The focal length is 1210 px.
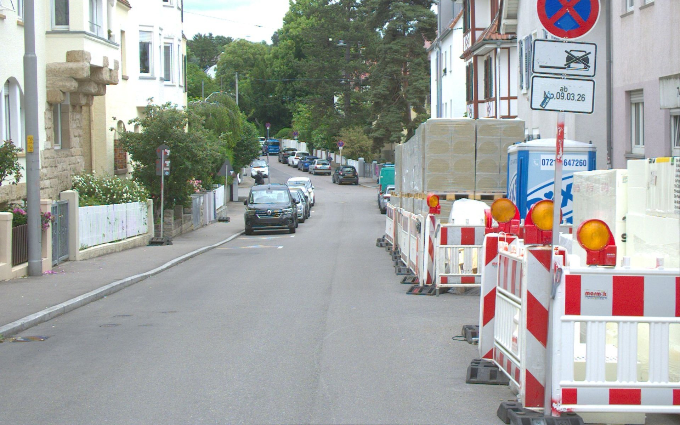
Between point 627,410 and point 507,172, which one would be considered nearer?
point 627,410

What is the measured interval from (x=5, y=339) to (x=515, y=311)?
6282 mm

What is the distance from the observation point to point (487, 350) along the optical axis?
981 cm

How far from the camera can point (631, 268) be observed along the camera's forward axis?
9192mm

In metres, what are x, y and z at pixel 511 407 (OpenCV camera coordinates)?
(1.24, 1.41, 8.64)

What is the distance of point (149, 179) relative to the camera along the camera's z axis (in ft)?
128

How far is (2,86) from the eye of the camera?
26568 millimetres

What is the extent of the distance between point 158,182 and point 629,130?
18.4 metres

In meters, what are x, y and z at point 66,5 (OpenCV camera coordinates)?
(-7.08, -5.24, 31.64)

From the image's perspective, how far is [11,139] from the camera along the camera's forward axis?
27.5 meters

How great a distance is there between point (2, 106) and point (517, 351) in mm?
19781

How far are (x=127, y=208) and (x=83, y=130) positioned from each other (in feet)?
14.4

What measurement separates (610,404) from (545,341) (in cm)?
55

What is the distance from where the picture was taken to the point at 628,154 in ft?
82.9

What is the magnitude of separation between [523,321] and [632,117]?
16610 millimetres

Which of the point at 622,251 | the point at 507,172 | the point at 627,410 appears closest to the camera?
the point at 627,410

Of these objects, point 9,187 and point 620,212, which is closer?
point 620,212

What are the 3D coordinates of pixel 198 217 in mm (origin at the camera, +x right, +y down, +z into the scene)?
(-4973, 339, 43256)

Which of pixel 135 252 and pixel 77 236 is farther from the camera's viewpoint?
pixel 135 252

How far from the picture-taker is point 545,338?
306 inches

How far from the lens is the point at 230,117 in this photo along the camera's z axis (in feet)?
222

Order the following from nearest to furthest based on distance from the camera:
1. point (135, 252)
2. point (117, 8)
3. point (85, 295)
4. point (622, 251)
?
point (622, 251)
point (85, 295)
point (135, 252)
point (117, 8)

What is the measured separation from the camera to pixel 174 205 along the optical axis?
1390 inches
